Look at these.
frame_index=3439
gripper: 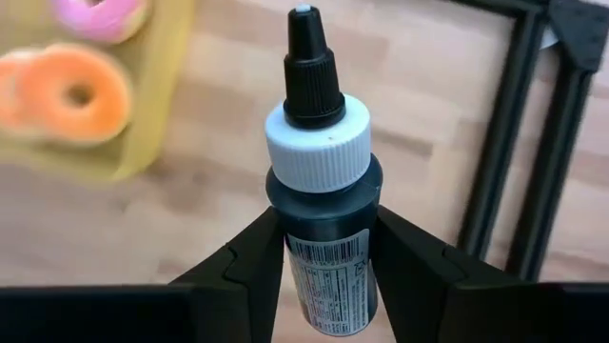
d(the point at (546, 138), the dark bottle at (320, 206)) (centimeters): 31.9
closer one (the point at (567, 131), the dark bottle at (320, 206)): dark bottle at (320, 206)
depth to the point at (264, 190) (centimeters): 30.5
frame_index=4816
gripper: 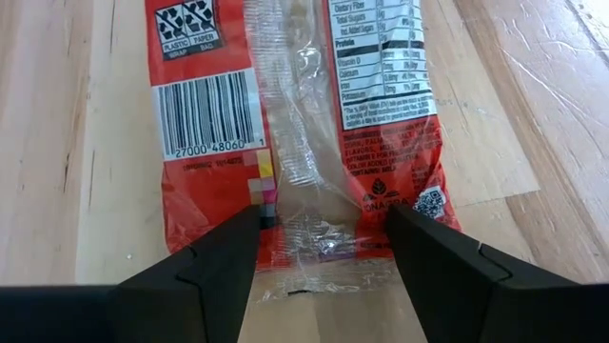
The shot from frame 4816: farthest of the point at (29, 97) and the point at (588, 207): point at (29, 97)
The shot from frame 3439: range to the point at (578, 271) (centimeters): 30.0
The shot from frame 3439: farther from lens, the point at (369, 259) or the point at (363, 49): point at (363, 49)
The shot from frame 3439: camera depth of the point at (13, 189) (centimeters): 30.1
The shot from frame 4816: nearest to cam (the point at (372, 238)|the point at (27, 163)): point at (372, 238)
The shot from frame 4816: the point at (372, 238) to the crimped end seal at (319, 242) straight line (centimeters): 1.6
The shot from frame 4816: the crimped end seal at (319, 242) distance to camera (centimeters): 9.0
